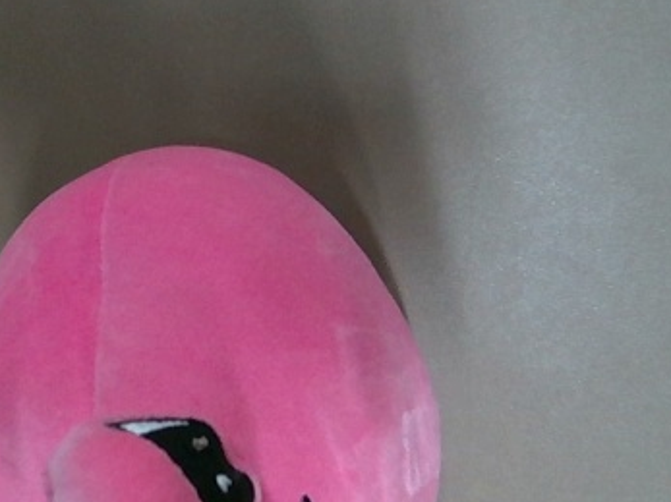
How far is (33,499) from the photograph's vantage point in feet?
0.549

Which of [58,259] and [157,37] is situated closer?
[58,259]

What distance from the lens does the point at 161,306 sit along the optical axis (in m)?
0.182

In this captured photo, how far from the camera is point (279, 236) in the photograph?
212mm

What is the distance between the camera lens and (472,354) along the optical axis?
0.287m

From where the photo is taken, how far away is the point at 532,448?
292 millimetres

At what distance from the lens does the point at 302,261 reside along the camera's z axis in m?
0.210

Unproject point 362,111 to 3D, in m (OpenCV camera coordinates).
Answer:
(0.009, -0.051, 0.275)

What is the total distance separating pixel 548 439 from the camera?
291mm

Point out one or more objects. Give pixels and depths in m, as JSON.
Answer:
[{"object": "toy", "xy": [196, 334], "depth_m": 0.178}]

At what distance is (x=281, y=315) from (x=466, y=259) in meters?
0.110

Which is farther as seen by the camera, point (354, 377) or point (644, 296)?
point (644, 296)

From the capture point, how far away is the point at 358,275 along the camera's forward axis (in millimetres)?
229

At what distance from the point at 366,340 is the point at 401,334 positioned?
1.05 inches

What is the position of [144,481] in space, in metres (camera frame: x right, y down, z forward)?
(-0.034, 0.041, 0.128)

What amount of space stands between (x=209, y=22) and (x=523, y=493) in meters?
0.214

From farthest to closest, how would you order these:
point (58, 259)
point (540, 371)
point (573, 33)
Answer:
point (540, 371) → point (573, 33) → point (58, 259)

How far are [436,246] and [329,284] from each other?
8.0 centimetres
